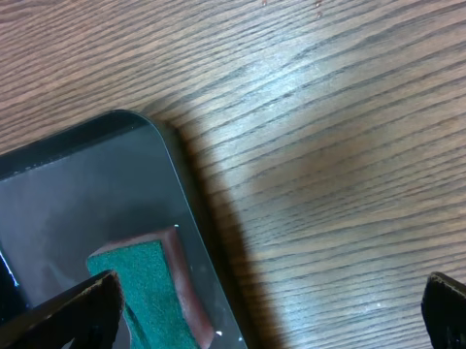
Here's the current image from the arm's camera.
Query: closer to the fingers: the sponge or the black tray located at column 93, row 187
Format: JSON
Result: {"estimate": "sponge"}
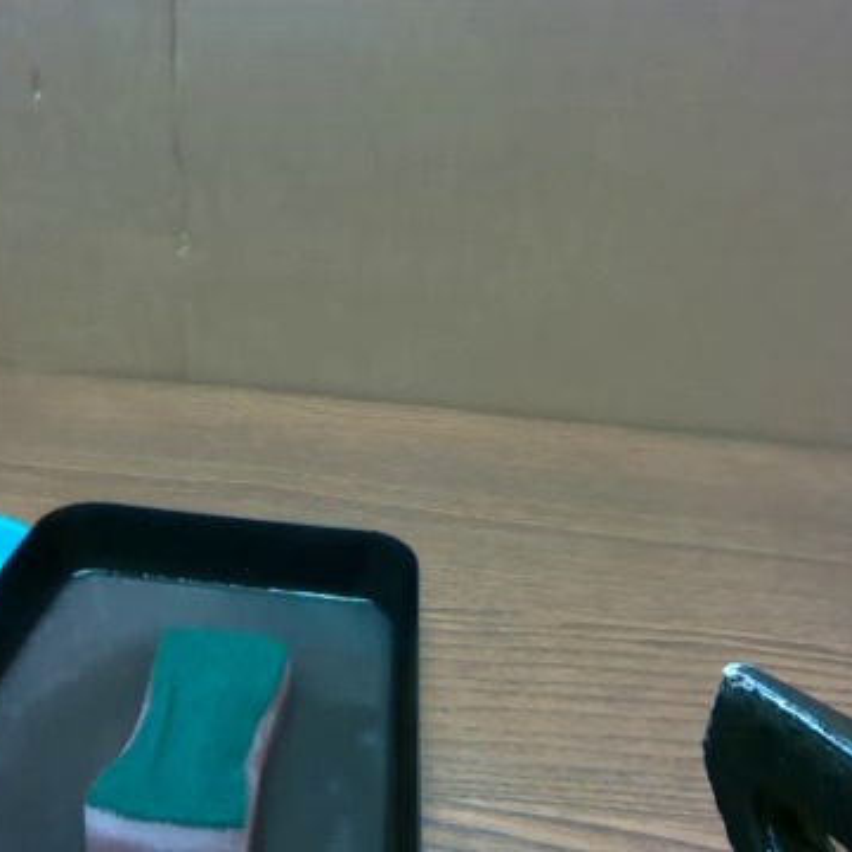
Query: closer to the fingers: the green sponge or the black tray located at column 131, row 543
Format: JSON
Result: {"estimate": "green sponge"}
